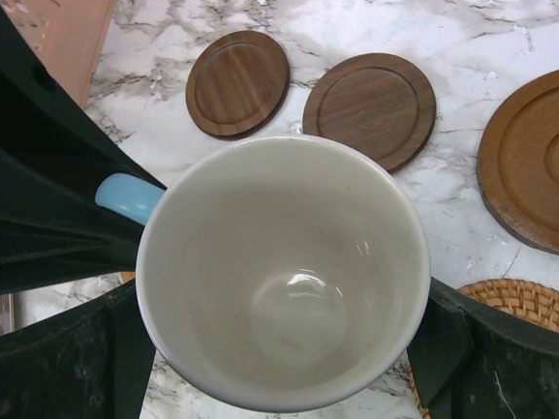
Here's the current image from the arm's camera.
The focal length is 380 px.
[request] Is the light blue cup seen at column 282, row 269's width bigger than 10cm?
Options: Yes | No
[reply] No
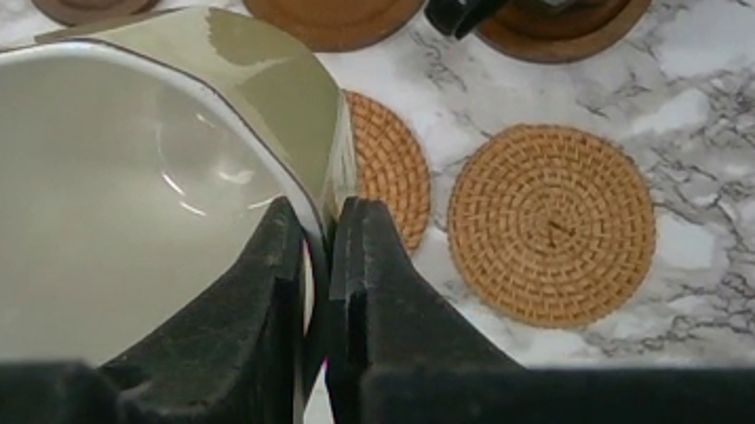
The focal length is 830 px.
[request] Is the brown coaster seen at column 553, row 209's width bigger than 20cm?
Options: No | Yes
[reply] No
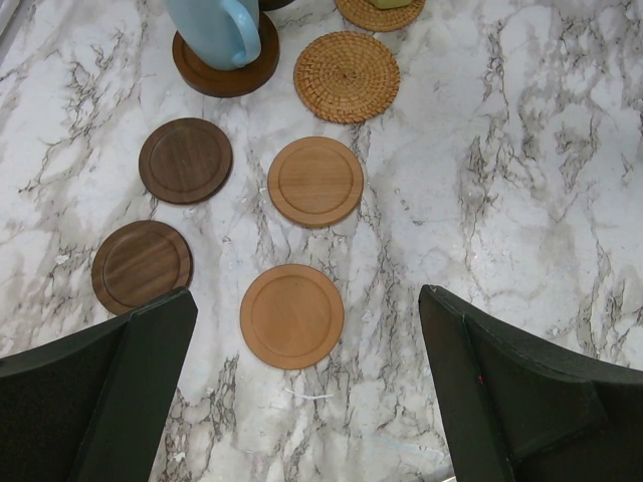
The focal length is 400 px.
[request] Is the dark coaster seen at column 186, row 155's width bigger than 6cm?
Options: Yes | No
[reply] Yes
